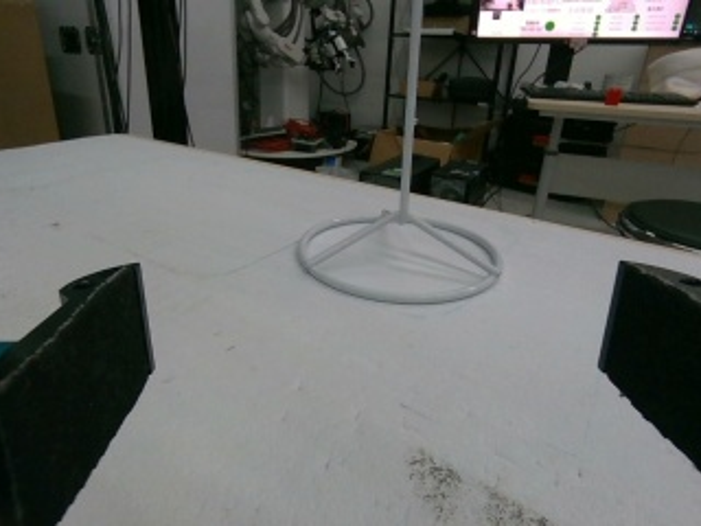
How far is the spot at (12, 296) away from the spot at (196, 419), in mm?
approximately 152 mm
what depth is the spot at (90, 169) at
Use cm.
approximately 49.6 cm
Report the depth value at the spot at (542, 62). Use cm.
approximately 278.7 cm
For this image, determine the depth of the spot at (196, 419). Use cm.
approximately 18.0 cm
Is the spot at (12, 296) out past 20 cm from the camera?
yes
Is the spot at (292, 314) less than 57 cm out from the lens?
yes
